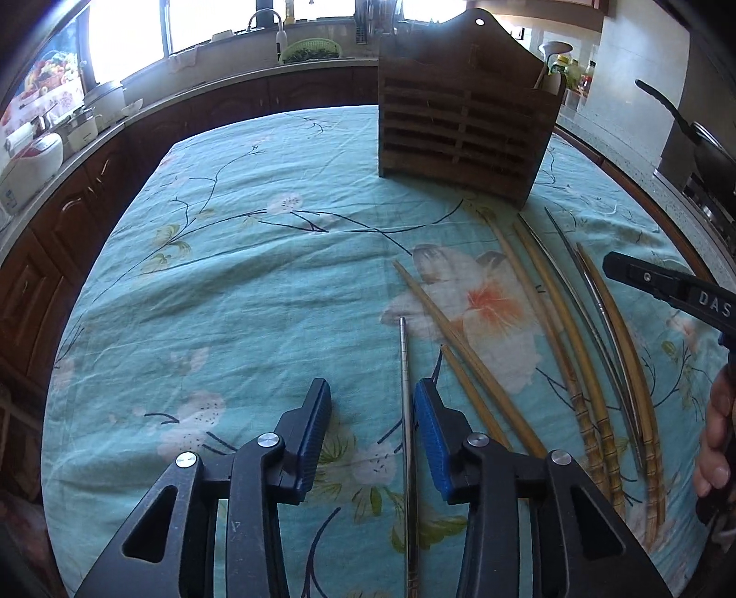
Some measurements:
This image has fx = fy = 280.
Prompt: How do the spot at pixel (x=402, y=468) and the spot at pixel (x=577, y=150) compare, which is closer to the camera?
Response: The nearer one is the spot at pixel (x=402, y=468).

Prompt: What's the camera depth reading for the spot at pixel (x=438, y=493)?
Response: Approximately 107mm.

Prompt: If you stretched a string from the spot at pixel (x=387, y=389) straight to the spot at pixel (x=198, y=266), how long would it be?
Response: The distance is about 161mm.

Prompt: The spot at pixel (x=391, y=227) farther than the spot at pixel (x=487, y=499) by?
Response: Depth difference is 153mm.

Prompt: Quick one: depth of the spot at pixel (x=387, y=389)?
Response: The depth is 136mm.

